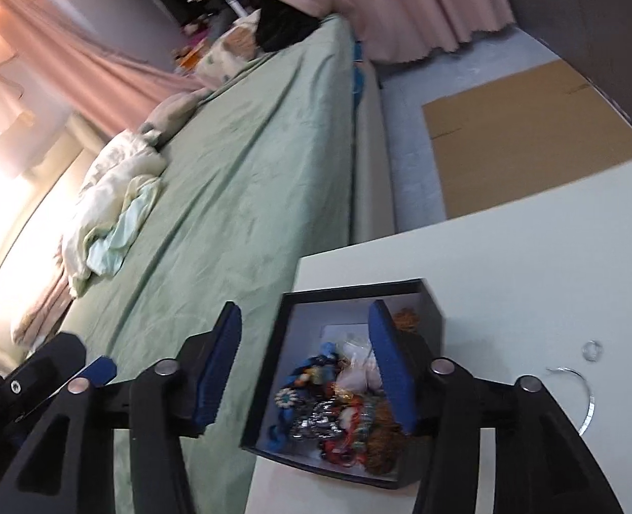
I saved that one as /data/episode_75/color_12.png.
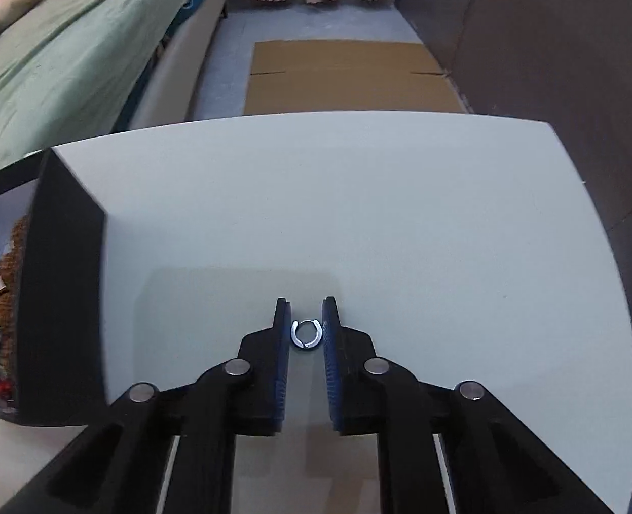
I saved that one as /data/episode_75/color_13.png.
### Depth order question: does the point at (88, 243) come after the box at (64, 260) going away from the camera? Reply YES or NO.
YES

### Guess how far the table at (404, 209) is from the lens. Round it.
Approx. 0.15 meters

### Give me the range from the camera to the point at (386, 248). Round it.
Approx. 0.14 meters

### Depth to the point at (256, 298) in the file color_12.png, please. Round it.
Approx. 0.34 meters

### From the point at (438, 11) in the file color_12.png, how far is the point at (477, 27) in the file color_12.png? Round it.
Approx. 0.23 meters

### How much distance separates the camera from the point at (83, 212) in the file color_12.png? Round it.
Approx. 0.82 meters

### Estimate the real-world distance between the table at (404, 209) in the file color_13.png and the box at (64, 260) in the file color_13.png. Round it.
Approx. 0.16 meters

